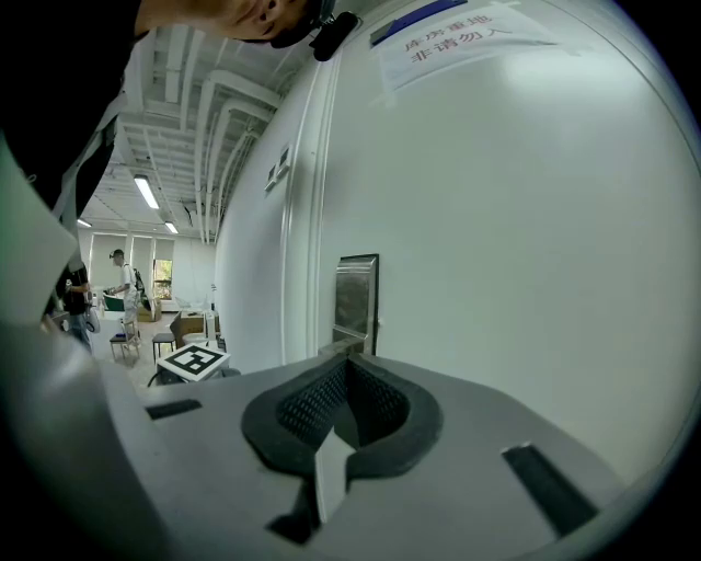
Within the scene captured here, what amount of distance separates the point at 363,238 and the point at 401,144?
140 millimetres

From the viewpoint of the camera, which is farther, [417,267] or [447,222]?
[417,267]

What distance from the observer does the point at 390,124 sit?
0.192m

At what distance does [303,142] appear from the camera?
0.336 meters

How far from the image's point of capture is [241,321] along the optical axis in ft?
2.707

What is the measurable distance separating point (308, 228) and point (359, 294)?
0.179 metres

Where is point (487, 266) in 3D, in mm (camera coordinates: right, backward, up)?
(121, -121, 7)

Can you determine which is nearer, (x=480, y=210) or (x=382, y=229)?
(x=480, y=210)

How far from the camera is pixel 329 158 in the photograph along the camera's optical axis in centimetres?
29.3

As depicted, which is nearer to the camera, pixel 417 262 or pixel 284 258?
pixel 417 262

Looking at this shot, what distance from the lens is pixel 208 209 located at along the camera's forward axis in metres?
2.115

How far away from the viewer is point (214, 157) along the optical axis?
107.9 centimetres

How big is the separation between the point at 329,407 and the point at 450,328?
0.128 m

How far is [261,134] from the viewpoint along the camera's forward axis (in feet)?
3.095

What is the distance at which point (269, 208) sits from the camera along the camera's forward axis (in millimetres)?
524

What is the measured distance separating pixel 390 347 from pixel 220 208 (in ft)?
9.961

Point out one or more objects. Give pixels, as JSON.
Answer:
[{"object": "person", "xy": [127, 277]}, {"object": "printed paper notice", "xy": [450, 32]}]

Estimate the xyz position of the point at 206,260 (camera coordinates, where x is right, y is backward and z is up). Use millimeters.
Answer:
(-3726, -3504, 370)
